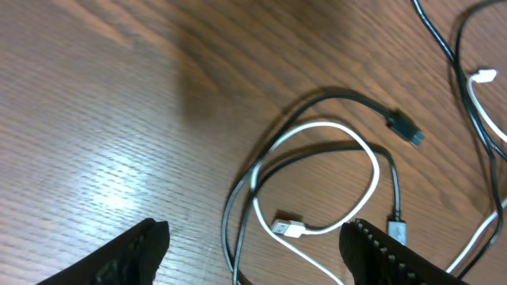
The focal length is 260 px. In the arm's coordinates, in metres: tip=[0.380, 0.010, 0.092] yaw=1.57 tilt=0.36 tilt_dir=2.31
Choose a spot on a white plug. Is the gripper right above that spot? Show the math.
White plug: at (485, 75)
Spot straight below the gripper: (217, 160)
Offset right in the image: about 0.241 m
Offset up in the image: about 0.066 m
Image right, in the arm's axes = (cos(yaw), sin(yaw)) = (cos(1.57), sin(1.57)) = (0.001, 1.000)
Image up, in the arm's axes = (-sin(yaw), cos(yaw)) = (-1.000, 0.001)
Move = offset right * image right + offset up * image up = 0.241 * (0.001, 1.000) + 0.066 * (-1.000, 0.001) = (-0.066, 0.241) m
New position = tip + move = (0.380, 0.010) + (-0.066, 0.241) = (0.314, 0.251) m
Length of the move = sqrt((-0.066)^2 + 0.241^2) = 0.250 m
Lined up (within 0.02 m)? 0.250 >= 0.02, so no
